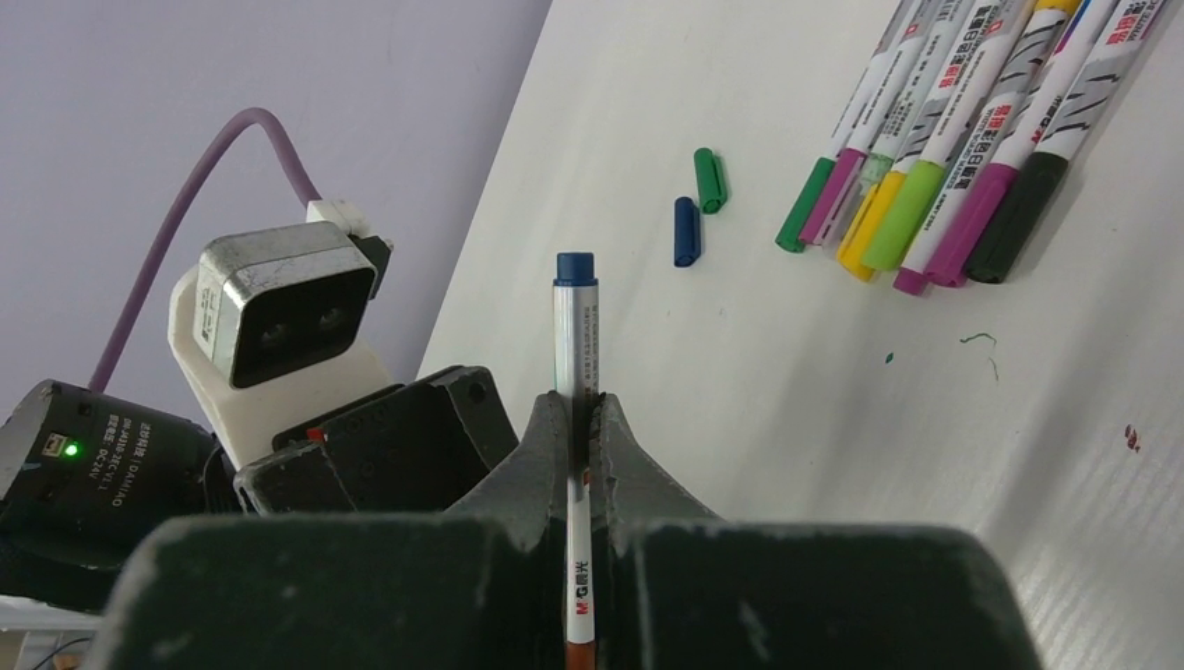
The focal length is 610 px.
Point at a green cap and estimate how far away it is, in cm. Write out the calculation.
Location: (885, 251)
Edge pixels: (877, 268), (933, 163)
Apparent span = sqrt((933 - 877)^2 + (268 - 163)^2) = 119 px
Real span: about 4.1 cm
Distance = focal length * real span / apparent span = 610 * 4.1 / 119 = 21.0 cm
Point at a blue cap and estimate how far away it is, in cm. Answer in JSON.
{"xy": [573, 264], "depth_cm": 13.6}
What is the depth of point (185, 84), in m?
0.597
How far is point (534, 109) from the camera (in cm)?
63.4
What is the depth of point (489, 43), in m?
0.698
